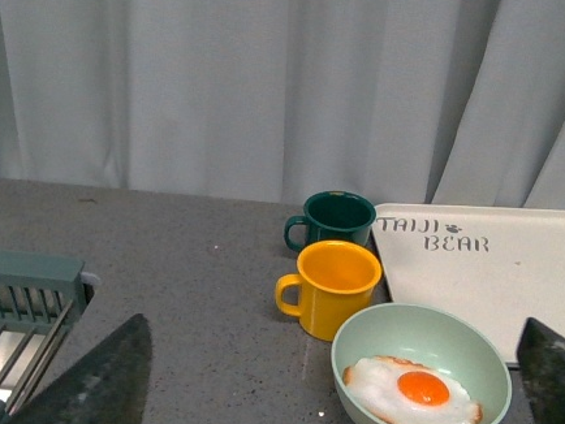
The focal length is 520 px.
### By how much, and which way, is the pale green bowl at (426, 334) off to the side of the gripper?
0.114 m right

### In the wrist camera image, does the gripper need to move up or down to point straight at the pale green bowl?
down

